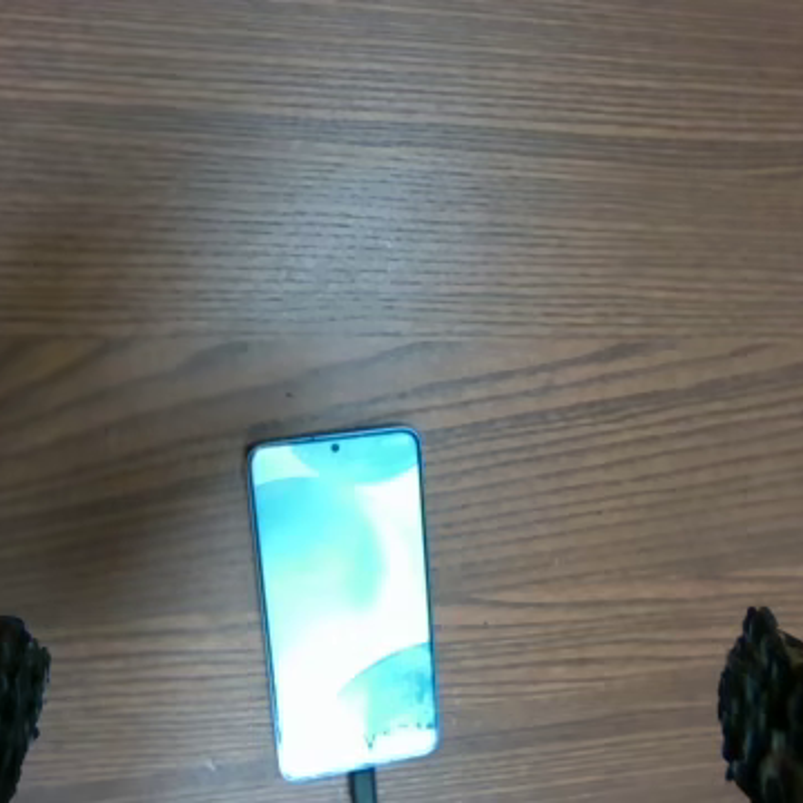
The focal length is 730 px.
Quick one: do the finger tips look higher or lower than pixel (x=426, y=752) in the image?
Higher
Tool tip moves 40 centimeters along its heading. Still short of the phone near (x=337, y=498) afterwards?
No
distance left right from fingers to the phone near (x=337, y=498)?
2 centimeters left
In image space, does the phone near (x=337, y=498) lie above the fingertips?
Yes
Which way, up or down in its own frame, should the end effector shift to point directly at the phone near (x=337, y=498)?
Down
